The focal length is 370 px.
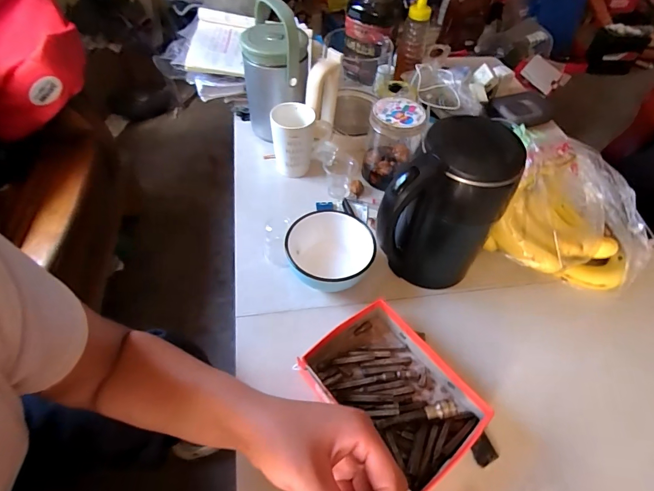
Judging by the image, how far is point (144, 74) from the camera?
5.064 ft

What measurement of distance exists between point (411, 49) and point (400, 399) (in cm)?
83.1

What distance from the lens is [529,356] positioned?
1.782 ft

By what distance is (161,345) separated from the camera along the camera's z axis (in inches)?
14.85

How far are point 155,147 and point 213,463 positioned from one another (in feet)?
4.027

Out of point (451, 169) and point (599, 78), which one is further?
point (599, 78)

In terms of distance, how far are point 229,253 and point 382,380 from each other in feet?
2.535

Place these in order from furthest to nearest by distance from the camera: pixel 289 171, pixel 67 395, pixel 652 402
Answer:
pixel 289 171
pixel 652 402
pixel 67 395

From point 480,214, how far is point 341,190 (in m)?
0.305

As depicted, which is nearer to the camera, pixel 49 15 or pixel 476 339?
pixel 476 339

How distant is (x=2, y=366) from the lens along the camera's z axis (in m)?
0.245

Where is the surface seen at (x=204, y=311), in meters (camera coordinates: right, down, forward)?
(-0.350, 0.189, 1.065)

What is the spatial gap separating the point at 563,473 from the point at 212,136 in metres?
1.519

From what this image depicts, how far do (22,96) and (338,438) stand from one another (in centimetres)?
102.0

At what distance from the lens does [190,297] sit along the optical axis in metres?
1.090

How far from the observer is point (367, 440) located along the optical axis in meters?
0.254

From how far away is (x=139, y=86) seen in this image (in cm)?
154.6

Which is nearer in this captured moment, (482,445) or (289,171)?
(482,445)

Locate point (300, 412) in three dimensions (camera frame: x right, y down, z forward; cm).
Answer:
(-1.9, 11.8, 26.1)

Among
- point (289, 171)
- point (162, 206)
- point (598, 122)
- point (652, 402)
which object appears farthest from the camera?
point (598, 122)

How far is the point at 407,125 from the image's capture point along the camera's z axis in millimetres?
648

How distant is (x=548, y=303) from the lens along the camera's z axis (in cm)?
59.9

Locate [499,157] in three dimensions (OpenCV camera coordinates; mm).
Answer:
(209, -107, 451)
